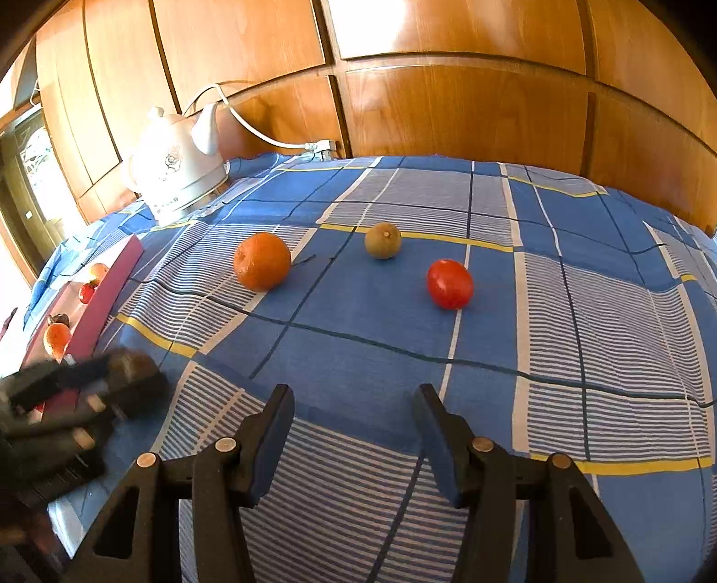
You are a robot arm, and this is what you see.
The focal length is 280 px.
<question>Which is the far one, the tan-green fruit near (383,241) or the tomato near (450,283)?</question>
<answer>Checking the tan-green fruit near (383,241) against the tomato near (450,283), the farther from the camera turns out to be the tan-green fruit.</answer>
<question>Can you tell me whether the point at (433,534) or the point at (220,108) is closer to the camera?</question>
<answer>The nearer to the camera, of the point at (433,534) and the point at (220,108), is the point at (433,534).</answer>
<question>How much distance separates the camera from the point at (304,175)?</question>
<answer>Seen from the camera, the point at (304,175) lies at a depth of 36.5 centimetres.</answer>
